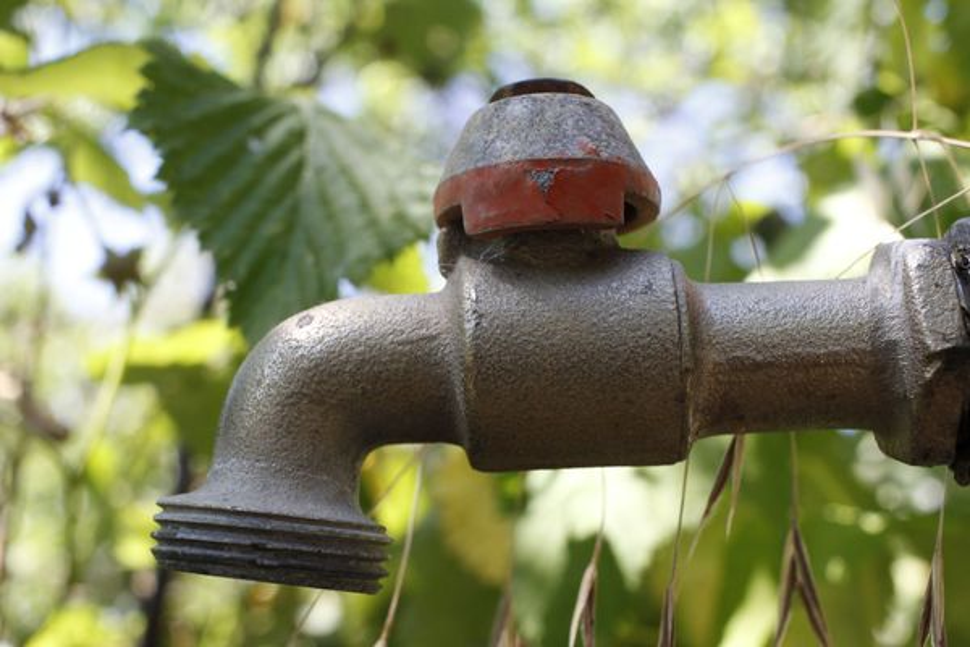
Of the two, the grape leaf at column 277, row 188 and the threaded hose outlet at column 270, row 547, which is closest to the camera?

the threaded hose outlet

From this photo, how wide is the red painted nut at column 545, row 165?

I'd estimate 23 mm.

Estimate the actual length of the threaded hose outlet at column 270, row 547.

Estimated 25 mm.

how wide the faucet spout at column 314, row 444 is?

Around 25 mm, I'd say.

